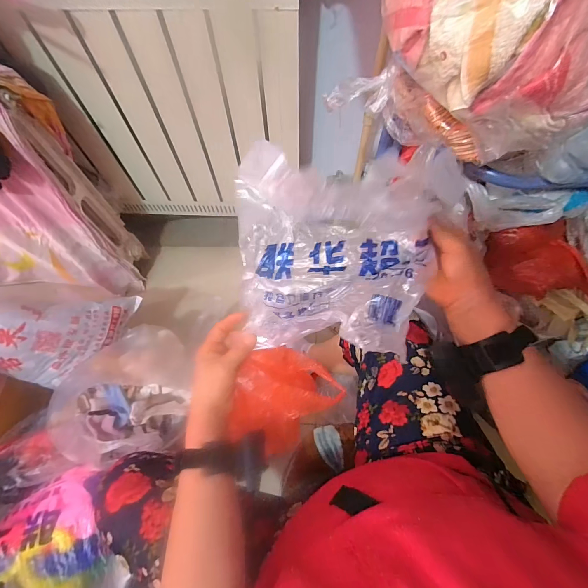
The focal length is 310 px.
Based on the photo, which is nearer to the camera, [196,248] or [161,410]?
[161,410]

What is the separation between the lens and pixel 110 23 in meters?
0.578

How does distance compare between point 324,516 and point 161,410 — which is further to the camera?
point 161,410

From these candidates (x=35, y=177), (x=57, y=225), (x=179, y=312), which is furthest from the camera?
(x=179, y=312)

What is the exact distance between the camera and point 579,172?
37.8cm

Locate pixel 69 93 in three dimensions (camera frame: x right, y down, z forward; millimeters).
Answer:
(-510, -455, 698)

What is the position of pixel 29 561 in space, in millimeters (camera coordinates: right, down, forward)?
(-421, 426, 490)

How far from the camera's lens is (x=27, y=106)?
2.020 ft

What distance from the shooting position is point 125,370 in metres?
0.633

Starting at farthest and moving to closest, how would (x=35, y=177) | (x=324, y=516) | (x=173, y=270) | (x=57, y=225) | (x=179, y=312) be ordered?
(x=173, y=270) > (x=179, y=312) > (x=57, y=225) > (x=35, y=177) > (x=324, y=516)

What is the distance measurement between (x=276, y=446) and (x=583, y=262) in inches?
24.62

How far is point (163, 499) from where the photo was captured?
0.417 meters

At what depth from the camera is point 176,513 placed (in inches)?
13.30

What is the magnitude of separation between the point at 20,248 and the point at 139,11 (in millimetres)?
715

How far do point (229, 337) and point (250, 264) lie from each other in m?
0.117

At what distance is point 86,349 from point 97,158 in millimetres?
524

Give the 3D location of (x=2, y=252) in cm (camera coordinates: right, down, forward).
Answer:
(-86.2, -12.1, 91.0)

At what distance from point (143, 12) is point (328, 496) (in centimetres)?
85.8

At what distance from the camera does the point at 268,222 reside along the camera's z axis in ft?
1.305

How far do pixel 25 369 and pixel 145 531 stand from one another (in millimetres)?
457

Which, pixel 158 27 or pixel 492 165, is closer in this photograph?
pixel 492 165

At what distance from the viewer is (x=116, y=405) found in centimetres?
65.4

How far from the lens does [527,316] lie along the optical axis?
69.3 centimetres
